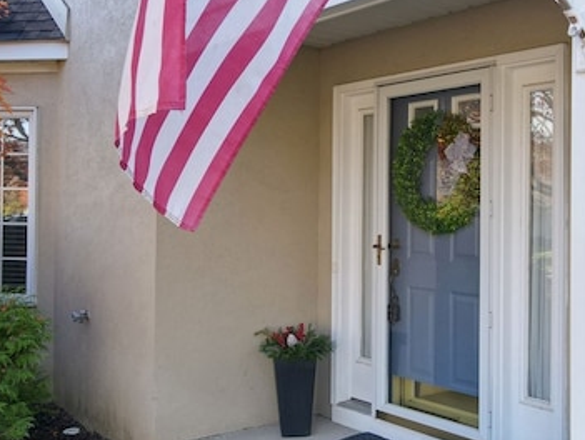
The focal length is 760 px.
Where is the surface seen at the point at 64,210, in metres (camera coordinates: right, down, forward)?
(-1.93, -0.08, 6.57)

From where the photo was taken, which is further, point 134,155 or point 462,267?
point 462,267

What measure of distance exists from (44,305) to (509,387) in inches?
164

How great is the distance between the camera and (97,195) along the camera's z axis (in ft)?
19.6

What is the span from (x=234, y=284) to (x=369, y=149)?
4.58 ft

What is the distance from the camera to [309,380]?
17.6ft

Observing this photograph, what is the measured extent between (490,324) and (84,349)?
330 cm

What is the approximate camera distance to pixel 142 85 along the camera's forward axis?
2586mm

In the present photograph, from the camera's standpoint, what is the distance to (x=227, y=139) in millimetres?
2588

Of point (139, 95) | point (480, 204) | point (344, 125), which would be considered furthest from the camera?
point (344, 125)

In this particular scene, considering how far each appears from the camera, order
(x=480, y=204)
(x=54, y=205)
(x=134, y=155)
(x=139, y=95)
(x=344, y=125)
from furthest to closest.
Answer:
1. (x=54, y=205)
2. (x=344, y=125)
3. (x=480, y=204)
4. (x=134, y=155)
5. (x=139, y=95)

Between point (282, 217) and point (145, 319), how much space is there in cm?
125

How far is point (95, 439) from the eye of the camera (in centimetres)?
583

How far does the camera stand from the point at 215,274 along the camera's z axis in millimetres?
5449

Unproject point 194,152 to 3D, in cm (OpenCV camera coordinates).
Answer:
(-35, -24, 272)

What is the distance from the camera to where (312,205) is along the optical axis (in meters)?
5.89

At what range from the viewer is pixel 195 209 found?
2676mm

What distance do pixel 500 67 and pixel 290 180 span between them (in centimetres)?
192

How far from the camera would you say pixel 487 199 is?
15.0 feet

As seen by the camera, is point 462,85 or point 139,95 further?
point 462,85

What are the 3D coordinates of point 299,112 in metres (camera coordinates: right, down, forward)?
(0.05, -0.82, 5.80)

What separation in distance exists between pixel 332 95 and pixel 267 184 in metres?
0.84

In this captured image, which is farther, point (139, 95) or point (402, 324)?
point (402, 324)
